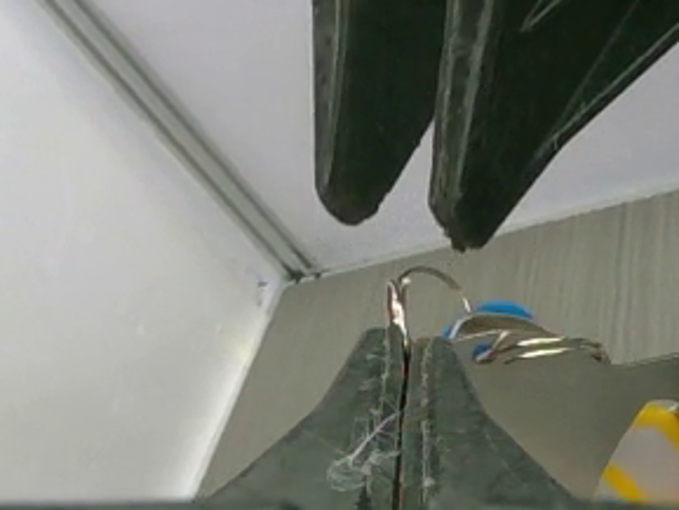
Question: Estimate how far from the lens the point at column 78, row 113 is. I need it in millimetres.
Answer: I'd estimate 896 millimetres.

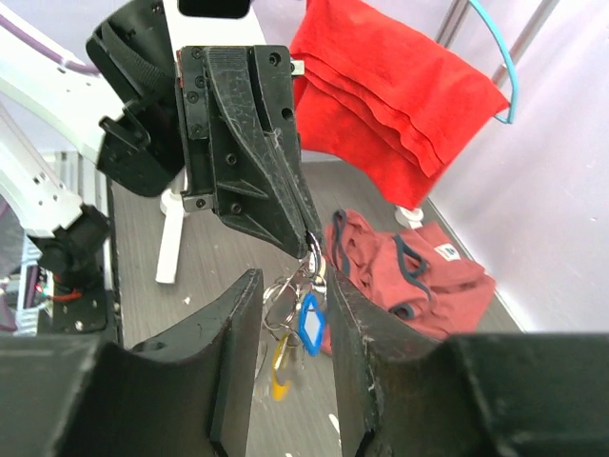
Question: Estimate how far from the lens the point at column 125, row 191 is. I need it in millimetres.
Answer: I'd estimate 727 millimetres.

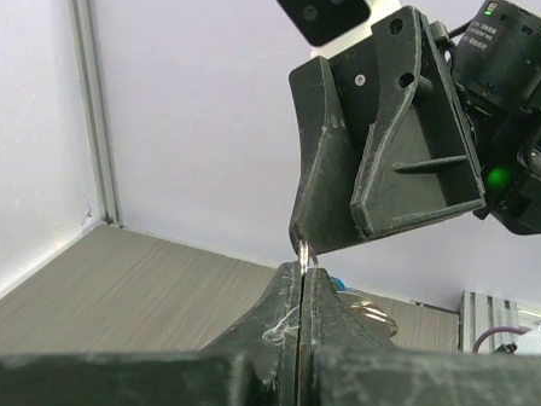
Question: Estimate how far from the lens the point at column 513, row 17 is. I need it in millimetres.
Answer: I'd estimate 261 millimetres.

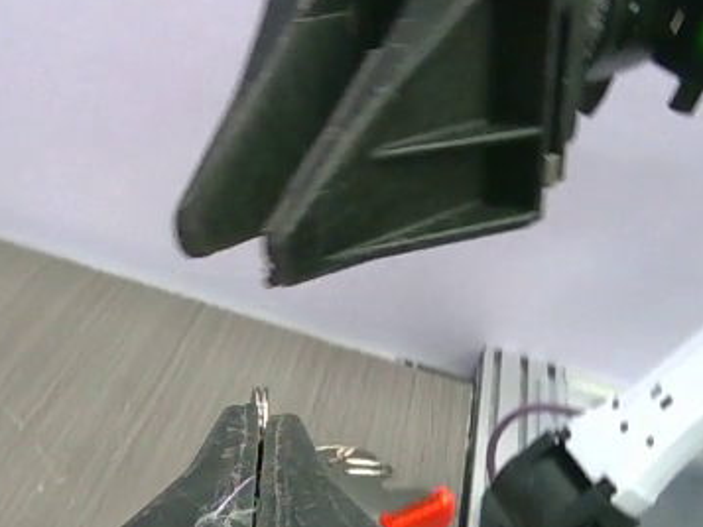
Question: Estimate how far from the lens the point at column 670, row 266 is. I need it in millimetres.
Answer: I'd estimate 778 millimetres.

